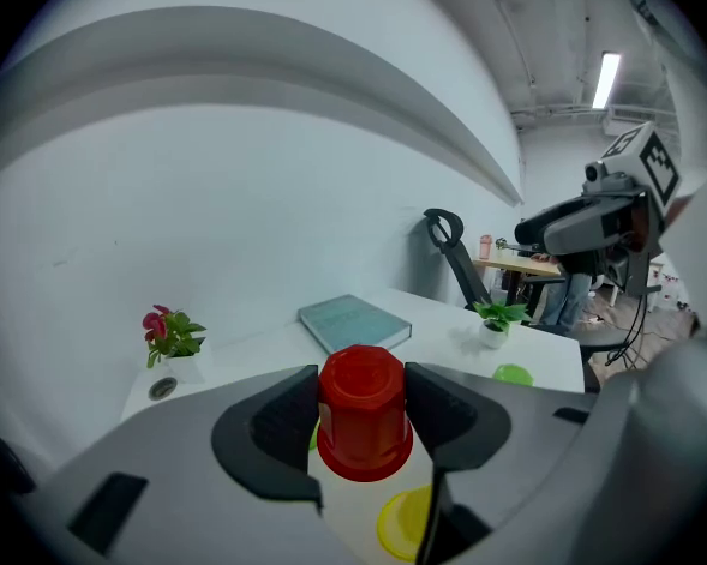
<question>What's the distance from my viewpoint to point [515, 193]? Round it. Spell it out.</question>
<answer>One hundred eighty-nine centimetres.</answer>
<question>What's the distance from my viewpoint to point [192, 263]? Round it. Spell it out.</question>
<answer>Thirty-one centimetres.</answer>
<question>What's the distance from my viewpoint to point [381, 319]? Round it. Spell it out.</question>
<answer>Forty centimetres.</answer>
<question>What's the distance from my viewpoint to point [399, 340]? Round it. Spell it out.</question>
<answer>Thirty-six centimetres.</answer>
